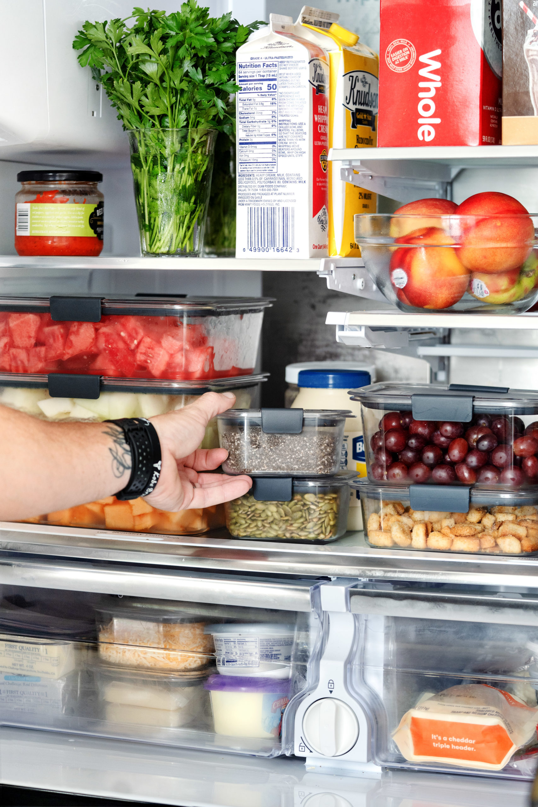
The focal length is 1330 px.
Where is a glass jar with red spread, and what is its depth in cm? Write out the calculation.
Position in the image: (59, 213)
Edges: (15, 222), (102, 204)
Size in pixels = √((102 − 15)² + (222 − 204)²) = 89 px
Real size ≈ 9.4 cm
Distance from the camera = focal length × real size ÷ size in pixels = 1330 × 9.4 ÷ 89 = 140.5 cm
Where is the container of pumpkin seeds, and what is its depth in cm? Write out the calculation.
Position in the image: (292, 509)
Edges: (226, 517), (348, 503)
Size in pixels = √((348 − 226)² + (517 − 503)²) = 123 px
Real size ≈ 12.2 cm
Distance from the camera = focal length × real size ÷ size in pixels = 1330 × 12.2 ÷ 123 = 131.9 cm
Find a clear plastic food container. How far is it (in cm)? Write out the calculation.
Position in the image: (283, 440)
Edges: (220, 441), (343, 438)
Size in pixels = √((343 − 220)² + (441 − 438)²) = 123 px
Real size ≈ 12.2 cm
Distance from the camera = focal length × real size ÷ size in pixels = 1330 × 12.2 ÷ 123 = 131.9 cm
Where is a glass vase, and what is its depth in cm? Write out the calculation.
Position in the image: (171, 188)
Edges: (171, 254), (172, 130)
Size in pixels = √((172 − 171)² + (254 − 130)²) = 124 px
Real size ≈ 12.8 cm
Distance from the camera = focal length × real size ÷ size in pixels = 1330 × 12.8 ÷ 124 = 137.3 cm
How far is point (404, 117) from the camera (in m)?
1.232
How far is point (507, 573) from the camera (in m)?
1.209
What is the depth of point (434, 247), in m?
1.222
